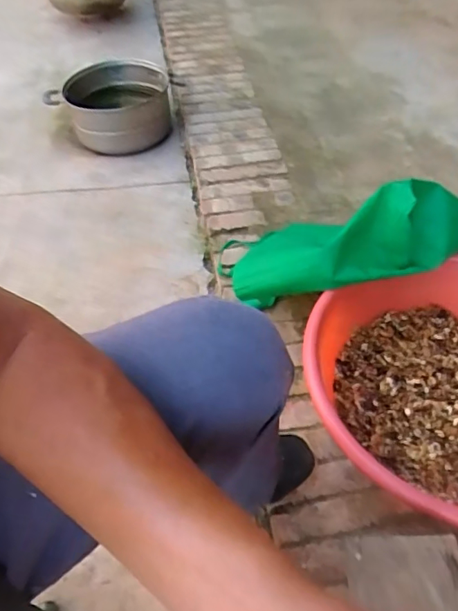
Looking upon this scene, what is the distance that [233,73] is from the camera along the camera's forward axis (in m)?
1.744

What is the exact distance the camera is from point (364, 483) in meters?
0.772

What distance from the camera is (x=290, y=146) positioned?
1.308 meters

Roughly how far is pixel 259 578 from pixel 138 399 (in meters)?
0.129

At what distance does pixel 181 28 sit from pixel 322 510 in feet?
5.410

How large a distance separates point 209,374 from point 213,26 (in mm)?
1673

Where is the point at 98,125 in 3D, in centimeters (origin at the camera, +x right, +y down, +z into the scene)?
(-35.3, -48.7, 133.6)

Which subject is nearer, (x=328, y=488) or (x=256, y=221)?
(x=328, y=488)

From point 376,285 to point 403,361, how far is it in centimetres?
14.2

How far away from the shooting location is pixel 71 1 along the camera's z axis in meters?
1.798

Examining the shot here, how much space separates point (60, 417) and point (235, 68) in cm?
169.3

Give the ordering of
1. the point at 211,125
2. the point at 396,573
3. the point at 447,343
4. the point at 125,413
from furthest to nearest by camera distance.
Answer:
the point at 211,125 → the point at 447,343 → the point at 396,573 → the point at 125,413

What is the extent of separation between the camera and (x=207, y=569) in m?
0.272

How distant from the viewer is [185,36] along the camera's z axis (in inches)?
69.88

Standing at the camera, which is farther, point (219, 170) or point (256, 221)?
point (219, 170)

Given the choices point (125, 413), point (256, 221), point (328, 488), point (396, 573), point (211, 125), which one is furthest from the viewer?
point (211, 125)

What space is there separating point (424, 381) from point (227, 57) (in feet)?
4.556

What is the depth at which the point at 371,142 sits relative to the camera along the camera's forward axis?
136.4 cm

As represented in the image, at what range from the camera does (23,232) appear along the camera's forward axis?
1.218 metres

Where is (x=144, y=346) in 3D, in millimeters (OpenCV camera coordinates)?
(-63, 31, 368)

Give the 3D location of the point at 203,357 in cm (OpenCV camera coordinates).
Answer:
(-1.8, 3.8, 35.9)

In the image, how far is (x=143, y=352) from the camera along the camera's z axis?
366 mm

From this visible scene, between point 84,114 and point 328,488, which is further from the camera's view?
point 84,114
